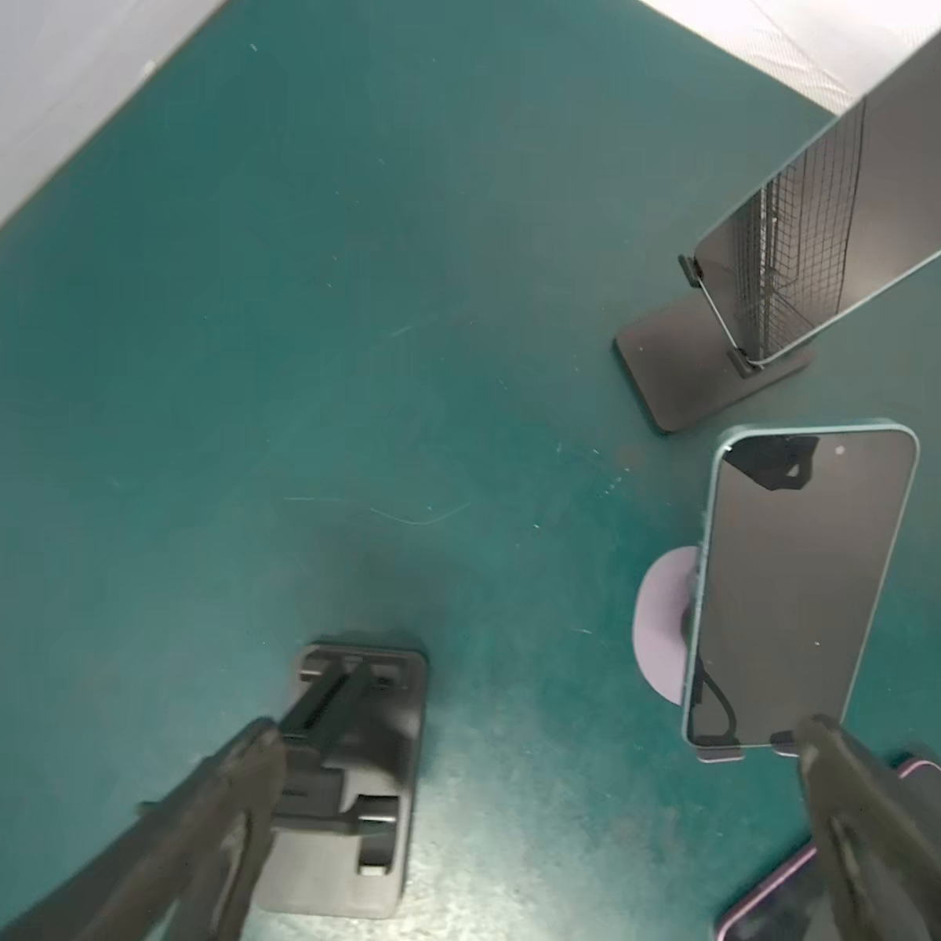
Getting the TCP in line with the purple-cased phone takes 11 centimeters to the right and 22 centimeters down.
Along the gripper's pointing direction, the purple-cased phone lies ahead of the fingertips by 8 centimeters.
